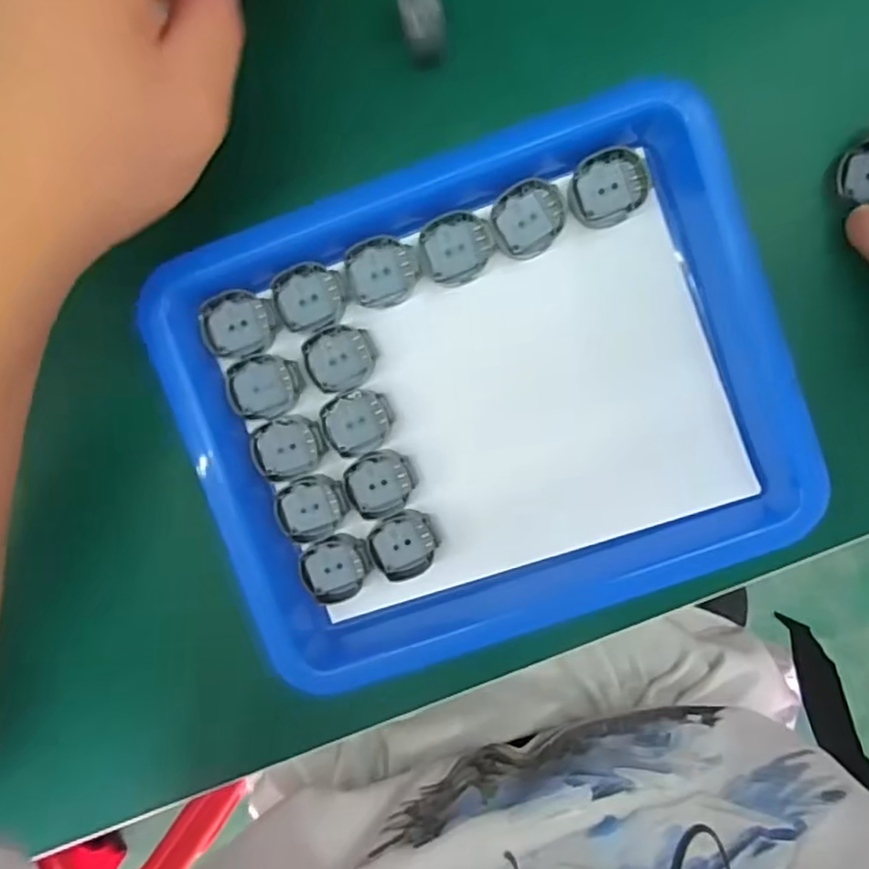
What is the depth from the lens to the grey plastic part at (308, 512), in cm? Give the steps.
Edges: (276, 507), (348, 507)
True size across the line of sight ≈ 2.9 cm
Size in the image = 348 - 276 = 72 px
Focal length ≈ 650 px
Depth = focal length * true size / size in the image = 650 * 2.9 / 72 = 26.2 cm
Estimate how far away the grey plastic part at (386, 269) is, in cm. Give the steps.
Edges: (345, 272), (419, 272)
True size across the line of sight ≈ 2.9 cm
Size in the image = 419 - 345 = 74 px
Depth = focal length * true size / size in the image = 650 * 2.9 / 74 = 25.5 cm
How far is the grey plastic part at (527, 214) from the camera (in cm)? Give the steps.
Edges: (528, 179), (528, 258)
True size across the line of sight ≈ 3.0 cm
Size in the image = 258 - 179 = 79 px
Depth = focal length * true size / size in the image = 650 * 3.0 / 79 = 24.7 cm
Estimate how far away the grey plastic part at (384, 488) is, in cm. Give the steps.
Edges: (343, 483), (417, 483)
True size across the line of sight ≈ 2.9 cm
Size in the image = 417 - 343 = 74 px
Depth = focal length * true size / size in the image = 650 * 2.9 / 74 = 25.5 cm
